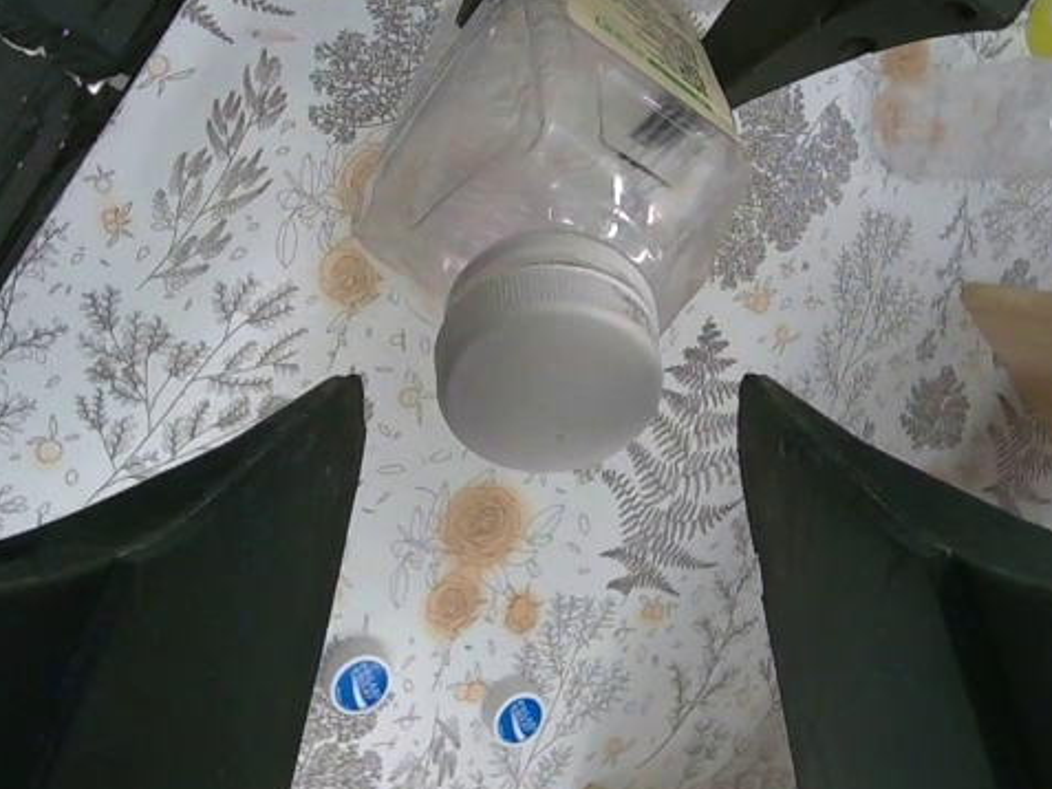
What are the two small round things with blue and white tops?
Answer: Bottle caps
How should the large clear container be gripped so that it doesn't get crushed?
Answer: Gently, around its sturdy lid
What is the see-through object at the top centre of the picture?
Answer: A clear plastic bottle
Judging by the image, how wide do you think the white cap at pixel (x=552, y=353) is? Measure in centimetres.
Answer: 3.8 centimetres
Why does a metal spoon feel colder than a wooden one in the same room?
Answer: Metal conducts heat away from your hand faster than wood does.
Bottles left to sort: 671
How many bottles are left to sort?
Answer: There are 671 bottles left to sort.
